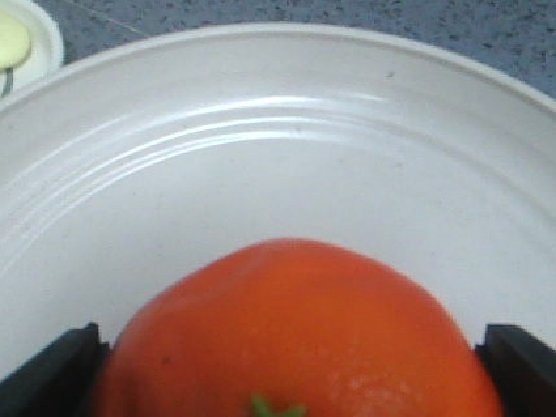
Behind the point at (x=402, y=226), at a greater camera distance, sits the point at (x=429, y=24), by 0.053 m.
The segment joining the point at (x=336, y=260) and the point at (x=450, y=256) has a length of 0.068 m.
The camera depth at the point at (x=121, y=133) is 0.167 m.
Measured from the camera, the point at (x=387, y=89) is 0.171 m away.
The camera depth at the point at (x=450, y=256) is 0.158 m.
